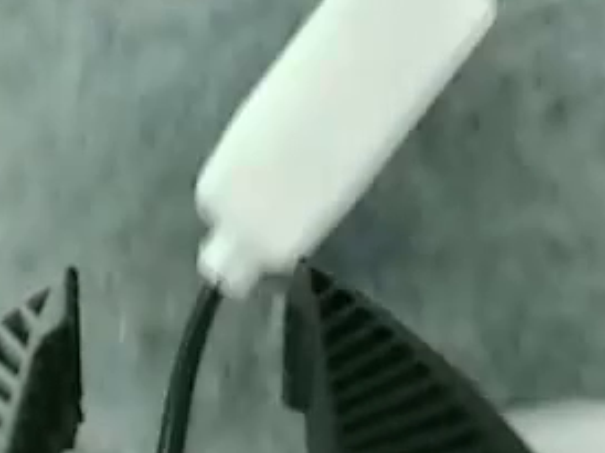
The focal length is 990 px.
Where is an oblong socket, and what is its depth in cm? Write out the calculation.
Pixel: (349, 98)
Edges: (268, 70), (385, 161)
Span in the image = √((385 - 268)² + (161 - 70)²) = 148 px
Actual span ≈ 2.1 cm
Depth = focal length × actual span / span in the image = 990 × 2.1 / 148 = 14.0 cm
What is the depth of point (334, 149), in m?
0.140
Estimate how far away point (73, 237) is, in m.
0.168
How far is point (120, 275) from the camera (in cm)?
16.7
